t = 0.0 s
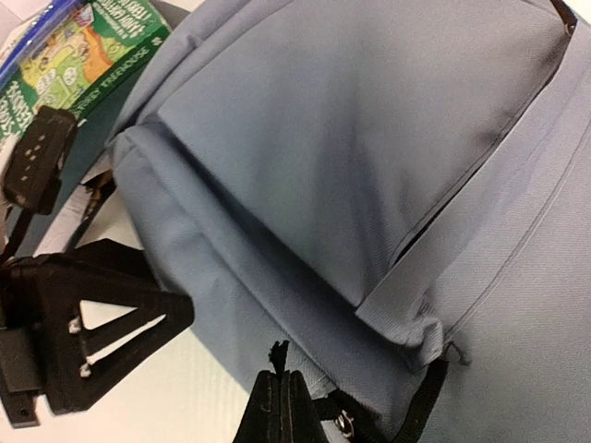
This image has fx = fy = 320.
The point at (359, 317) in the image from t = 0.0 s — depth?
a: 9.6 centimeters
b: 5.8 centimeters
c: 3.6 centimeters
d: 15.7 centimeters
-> d
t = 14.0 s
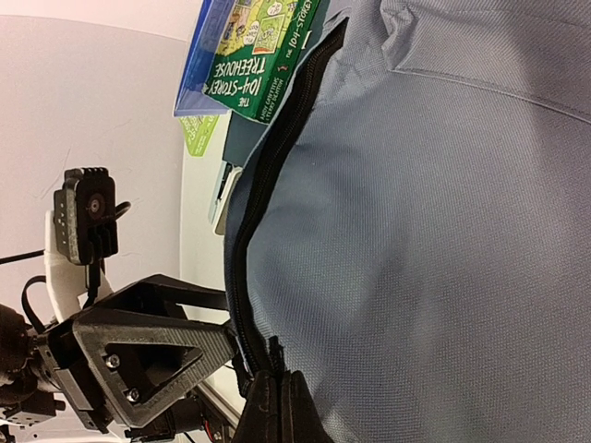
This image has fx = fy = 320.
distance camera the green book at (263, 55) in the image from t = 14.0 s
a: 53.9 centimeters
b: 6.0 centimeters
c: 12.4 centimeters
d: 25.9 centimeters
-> d
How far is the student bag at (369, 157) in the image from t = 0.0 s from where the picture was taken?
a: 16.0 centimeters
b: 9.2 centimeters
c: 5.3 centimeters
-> a
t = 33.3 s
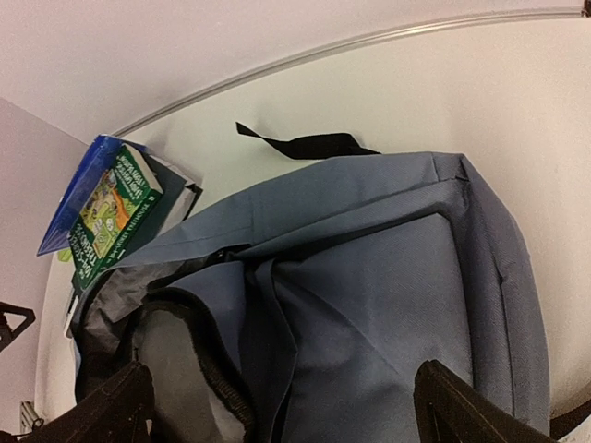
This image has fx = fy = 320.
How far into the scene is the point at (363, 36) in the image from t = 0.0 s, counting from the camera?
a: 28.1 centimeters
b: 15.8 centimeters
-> b
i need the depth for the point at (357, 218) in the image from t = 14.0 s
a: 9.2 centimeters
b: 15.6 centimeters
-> b
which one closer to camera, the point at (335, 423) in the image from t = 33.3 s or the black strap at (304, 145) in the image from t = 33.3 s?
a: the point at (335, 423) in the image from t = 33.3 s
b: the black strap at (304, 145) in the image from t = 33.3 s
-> a
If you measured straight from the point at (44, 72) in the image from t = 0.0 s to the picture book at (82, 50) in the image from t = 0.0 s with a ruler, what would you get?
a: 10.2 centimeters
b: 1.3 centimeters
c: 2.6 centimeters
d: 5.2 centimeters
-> d
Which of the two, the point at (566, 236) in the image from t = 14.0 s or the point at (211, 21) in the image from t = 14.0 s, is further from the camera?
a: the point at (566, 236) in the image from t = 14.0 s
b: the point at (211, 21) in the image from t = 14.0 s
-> b
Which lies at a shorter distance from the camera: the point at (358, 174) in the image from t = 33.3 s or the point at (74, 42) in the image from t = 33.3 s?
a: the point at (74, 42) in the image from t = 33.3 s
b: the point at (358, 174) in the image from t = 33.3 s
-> b
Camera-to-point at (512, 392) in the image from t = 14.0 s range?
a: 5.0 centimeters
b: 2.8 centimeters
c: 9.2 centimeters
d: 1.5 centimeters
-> c
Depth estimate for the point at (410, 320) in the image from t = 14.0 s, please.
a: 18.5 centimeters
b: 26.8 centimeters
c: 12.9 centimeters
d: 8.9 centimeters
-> c
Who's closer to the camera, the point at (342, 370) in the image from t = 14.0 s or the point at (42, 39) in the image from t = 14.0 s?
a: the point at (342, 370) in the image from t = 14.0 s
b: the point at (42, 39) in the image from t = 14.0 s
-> a
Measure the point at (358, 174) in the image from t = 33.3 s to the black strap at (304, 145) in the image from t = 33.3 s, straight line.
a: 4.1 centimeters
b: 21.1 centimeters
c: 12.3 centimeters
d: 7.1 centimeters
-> c
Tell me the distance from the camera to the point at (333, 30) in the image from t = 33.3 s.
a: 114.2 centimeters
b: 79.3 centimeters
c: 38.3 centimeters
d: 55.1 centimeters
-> c
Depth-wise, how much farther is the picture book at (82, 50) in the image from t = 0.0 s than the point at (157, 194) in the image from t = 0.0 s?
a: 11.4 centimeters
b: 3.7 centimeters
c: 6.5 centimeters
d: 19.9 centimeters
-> b
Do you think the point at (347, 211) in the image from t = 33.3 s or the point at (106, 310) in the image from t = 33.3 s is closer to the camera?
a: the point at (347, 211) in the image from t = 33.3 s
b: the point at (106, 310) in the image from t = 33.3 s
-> a
